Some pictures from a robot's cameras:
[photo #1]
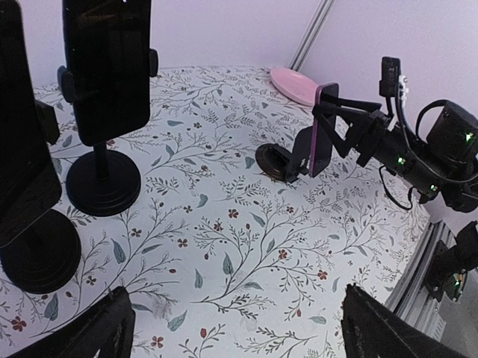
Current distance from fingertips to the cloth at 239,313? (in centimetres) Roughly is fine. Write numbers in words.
Twenty-two centimetres.

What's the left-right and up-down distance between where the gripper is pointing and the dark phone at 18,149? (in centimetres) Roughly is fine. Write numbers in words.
Thirteen centimetres left, then five centimetres up.

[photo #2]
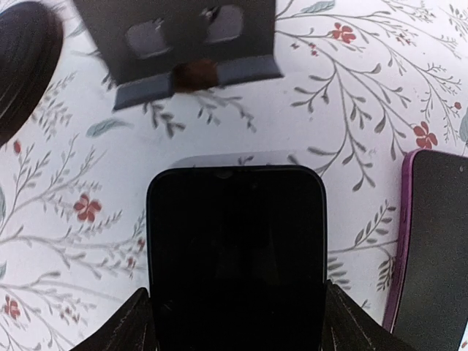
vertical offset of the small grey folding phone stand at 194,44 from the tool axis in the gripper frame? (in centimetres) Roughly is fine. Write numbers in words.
Ten centimetres up.

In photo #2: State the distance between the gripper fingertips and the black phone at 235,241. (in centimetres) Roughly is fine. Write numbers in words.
Three centimetres.

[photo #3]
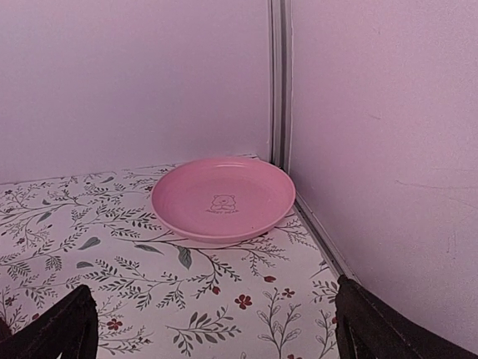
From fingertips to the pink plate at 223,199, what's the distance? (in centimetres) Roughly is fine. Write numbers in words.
Thirty-one centimetres.

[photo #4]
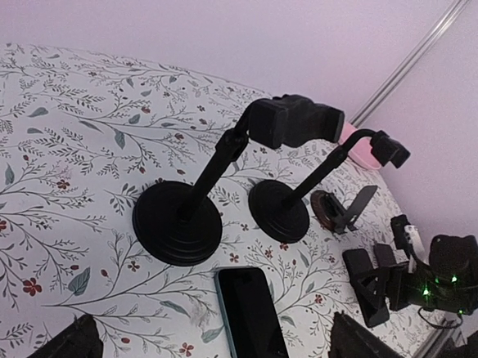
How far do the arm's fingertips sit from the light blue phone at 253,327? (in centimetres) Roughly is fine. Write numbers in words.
Twenty-two centimetres.

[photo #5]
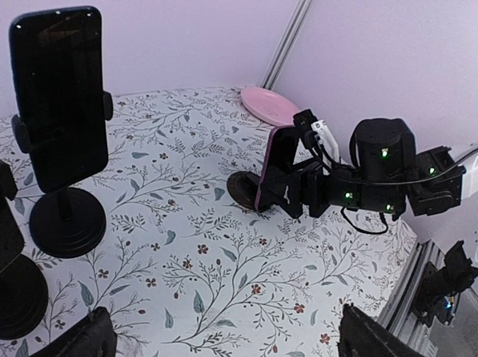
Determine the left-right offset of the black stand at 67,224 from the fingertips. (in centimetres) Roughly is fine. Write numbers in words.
Twenty-one centimetres left.

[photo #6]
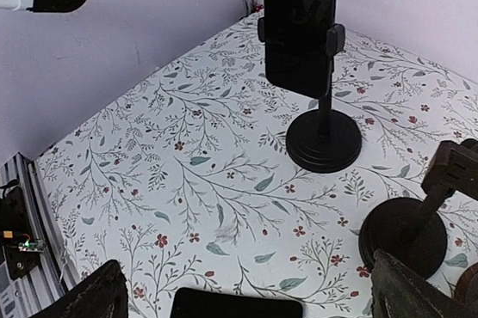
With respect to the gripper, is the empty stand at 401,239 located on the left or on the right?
Right.

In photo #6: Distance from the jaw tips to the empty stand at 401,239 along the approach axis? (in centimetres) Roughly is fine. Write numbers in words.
Fourteen centimetres.

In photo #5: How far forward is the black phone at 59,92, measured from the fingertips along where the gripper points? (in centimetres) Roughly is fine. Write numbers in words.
Twelve centimetres.

